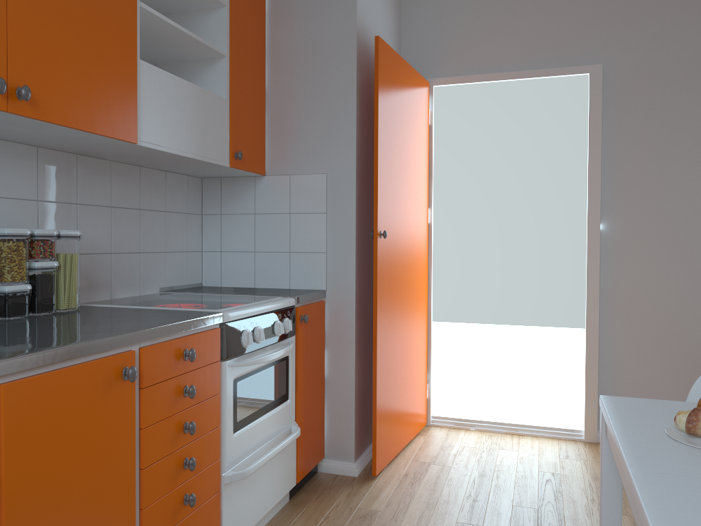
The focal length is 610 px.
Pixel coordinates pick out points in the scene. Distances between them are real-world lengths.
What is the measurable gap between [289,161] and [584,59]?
176 cm

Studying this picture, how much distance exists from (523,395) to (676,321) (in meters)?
5.80

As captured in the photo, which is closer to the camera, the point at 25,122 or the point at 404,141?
the point at 25,122

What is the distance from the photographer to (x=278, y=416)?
2361 mm

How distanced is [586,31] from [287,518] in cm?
290

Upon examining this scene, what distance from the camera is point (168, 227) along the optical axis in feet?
9.19

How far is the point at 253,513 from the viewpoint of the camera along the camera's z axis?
85.3 inches

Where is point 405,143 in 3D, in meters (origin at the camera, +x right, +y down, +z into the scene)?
(0.38, -0.58, 3.14)

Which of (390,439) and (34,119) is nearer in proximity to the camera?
(34,119)

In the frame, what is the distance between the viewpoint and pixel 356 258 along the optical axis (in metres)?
2.83

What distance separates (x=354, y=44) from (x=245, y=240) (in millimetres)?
1061

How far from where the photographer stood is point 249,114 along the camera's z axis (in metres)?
2.78

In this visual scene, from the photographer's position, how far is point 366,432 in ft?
9.95

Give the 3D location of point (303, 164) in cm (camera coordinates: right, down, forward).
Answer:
(-14, -44, 290)

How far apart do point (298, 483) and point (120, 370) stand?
1.43 metres

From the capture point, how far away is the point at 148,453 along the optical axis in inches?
62.2

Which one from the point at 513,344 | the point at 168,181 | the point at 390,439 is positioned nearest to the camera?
the point at 168,181

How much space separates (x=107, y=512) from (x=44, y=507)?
0.22 metres

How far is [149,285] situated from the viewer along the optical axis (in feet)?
8.78

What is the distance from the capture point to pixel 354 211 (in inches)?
111

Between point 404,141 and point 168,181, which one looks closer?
point 168,181

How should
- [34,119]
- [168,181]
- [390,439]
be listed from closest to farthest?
[34,119]
[168,181]
[390,439]

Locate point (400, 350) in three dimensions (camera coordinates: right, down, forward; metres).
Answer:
(0.35, 0.48, 3.11)
